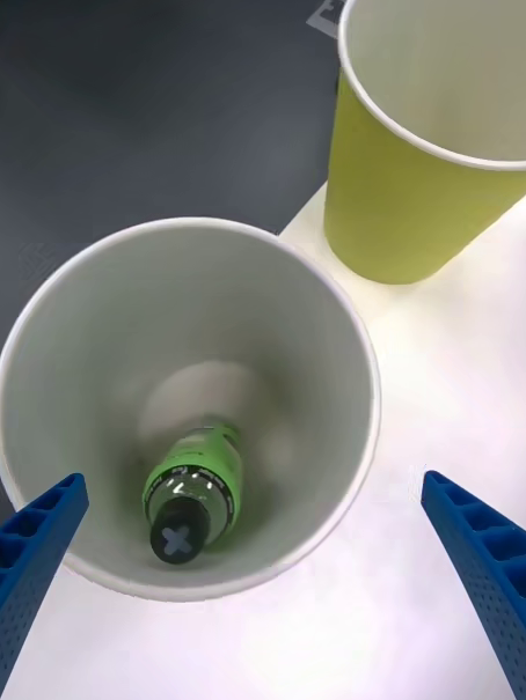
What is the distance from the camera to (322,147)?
151.6 cm

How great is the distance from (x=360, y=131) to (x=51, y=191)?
4.469 ft

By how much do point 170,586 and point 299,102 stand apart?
1.667 m

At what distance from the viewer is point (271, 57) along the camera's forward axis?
5.316 ft

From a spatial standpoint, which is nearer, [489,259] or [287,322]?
[287,322]

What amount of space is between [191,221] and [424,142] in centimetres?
16.1

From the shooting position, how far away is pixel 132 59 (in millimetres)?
1604

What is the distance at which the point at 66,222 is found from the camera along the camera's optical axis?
4.584ft

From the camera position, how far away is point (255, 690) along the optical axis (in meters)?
0.395

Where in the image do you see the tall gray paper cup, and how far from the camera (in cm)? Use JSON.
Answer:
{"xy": [271, 308], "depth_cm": 33.5}

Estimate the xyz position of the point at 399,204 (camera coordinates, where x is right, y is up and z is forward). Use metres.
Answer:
(0.111, 0.119, 0.373)

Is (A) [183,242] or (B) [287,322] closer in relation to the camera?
(A) [183,242]

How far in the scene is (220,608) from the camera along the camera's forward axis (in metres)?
0.415

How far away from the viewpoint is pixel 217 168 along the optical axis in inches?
58.15

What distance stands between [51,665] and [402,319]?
48.1 centimetres

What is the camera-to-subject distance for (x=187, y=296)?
0.345m

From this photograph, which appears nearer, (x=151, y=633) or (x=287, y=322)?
(x=287, y=322)

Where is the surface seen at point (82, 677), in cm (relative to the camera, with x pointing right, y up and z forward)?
(-16.0, -29.2, 39.5)
